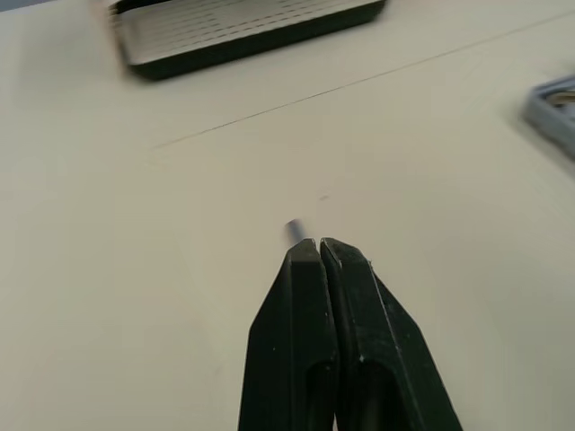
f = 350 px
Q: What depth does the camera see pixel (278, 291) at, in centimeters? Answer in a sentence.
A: The camera is separated from pixel (278, 291) by 7.1 cm.
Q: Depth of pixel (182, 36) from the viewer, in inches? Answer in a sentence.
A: From where the picture was taken, pixel (182, 36) is about 14.0 in away.
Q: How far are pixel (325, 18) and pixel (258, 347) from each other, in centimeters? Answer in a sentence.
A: In the real scene, pixel (325, 18) and pixel (258, 347) are separated by 37.5 cm, point to point.
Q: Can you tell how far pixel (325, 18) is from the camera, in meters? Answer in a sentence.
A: Pixel (325, 18) appears at a camera distance of 0.358 m.
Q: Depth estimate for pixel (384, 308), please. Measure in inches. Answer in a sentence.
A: Relative to the camera, pixel (384, 308) sits at a depth of 2.6 in.
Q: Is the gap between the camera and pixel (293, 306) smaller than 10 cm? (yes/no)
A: Yes
